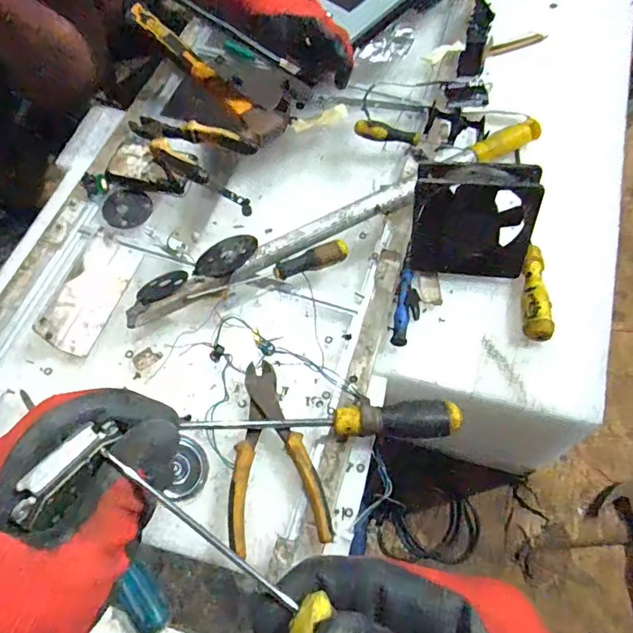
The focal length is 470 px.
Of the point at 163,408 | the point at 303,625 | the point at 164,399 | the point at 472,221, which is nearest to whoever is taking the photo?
the point at 303,625

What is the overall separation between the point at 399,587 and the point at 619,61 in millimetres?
780

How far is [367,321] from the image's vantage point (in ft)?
1.661

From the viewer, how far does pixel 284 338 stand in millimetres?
494

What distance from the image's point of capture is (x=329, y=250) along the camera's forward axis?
51.7cm

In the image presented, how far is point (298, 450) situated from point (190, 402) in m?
0.118

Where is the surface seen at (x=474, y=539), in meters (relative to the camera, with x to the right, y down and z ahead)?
(0.225, 0.319, 0.678)

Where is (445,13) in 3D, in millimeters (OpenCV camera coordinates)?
(197, -465, 727)

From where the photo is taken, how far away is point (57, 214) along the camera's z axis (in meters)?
0.554

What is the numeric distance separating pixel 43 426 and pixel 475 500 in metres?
0.652

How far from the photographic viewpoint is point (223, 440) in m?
0.458

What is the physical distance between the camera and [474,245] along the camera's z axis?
519 mm

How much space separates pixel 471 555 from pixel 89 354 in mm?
573

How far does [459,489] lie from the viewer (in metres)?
0.687

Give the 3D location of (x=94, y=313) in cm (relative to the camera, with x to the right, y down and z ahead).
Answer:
(-23.3, -0.3, 49.7)

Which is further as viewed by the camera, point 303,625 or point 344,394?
point 344,394

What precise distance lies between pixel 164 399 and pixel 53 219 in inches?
10.44

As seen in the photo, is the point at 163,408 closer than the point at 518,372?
Yes

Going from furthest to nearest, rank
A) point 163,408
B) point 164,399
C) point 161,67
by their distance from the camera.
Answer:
point 161,67 → point 164,399 → point 163,408

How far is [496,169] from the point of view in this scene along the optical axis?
18.30 inches

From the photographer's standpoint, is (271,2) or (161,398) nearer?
(161,398)

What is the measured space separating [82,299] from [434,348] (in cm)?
37.5

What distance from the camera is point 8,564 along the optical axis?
0.579 feet
